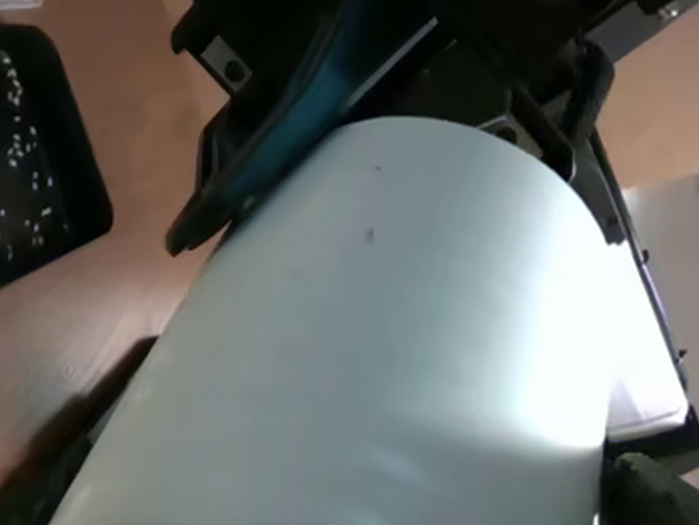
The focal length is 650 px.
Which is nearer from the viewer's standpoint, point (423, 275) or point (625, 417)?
point (423, 275)

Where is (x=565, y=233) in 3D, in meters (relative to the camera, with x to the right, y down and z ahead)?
(0.037, -0.005, 0.111)

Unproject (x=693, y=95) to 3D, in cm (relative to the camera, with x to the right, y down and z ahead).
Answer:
(52.5, -25.5, 98.1)

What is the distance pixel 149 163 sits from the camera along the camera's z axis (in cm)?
78.7

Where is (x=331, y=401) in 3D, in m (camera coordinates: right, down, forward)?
(-0.002, 0.016, 0.074)

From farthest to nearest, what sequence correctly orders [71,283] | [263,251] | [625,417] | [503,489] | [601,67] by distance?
1. [71,283]
2. [625,417]
3. [601,67]
4. [263,251]
5. [503,489]

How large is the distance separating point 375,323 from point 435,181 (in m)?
0.031

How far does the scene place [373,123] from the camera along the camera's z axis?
0.115 m

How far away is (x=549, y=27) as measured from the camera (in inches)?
5.79

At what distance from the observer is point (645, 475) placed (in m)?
0.083

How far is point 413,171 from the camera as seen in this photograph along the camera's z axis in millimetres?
105

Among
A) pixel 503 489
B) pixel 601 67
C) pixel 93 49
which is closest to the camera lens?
pixel 503 489

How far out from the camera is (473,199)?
0.103 meters

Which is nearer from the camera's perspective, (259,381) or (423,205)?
(259,381)

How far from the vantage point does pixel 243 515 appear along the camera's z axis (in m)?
0.065

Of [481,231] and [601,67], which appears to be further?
[601,67]

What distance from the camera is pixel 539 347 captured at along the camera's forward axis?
3.59 inches

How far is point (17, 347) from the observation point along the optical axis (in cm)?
51.4

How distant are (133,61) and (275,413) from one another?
0.818 metres

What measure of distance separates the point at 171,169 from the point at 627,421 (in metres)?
0.652

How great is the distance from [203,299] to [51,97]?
23.69 inches

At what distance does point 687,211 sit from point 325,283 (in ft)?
11.748

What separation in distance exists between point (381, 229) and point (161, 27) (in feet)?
2.969
